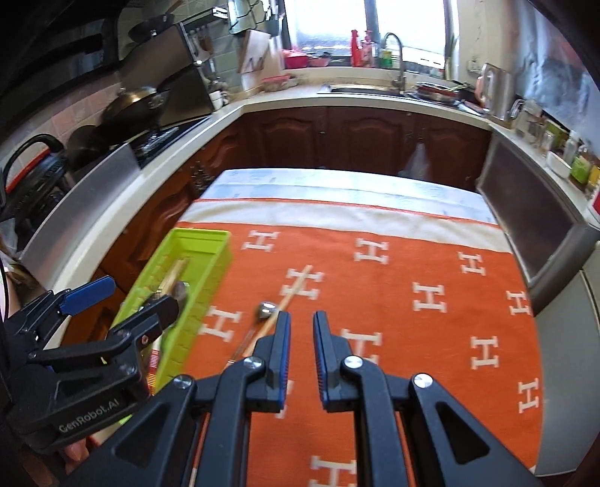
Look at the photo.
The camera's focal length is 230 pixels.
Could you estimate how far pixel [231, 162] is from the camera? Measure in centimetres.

Approx. 79.0 cm.

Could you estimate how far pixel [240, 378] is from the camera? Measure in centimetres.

Approx. 7.0 cm.

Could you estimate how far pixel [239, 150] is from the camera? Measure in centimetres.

Approx. 83.4 cm.

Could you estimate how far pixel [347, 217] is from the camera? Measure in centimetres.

Approx. 37.7 cm.

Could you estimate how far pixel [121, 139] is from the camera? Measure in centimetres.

Approx. 49.9 cm.

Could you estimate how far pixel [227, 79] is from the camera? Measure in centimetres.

Approx. 80.6 cm.

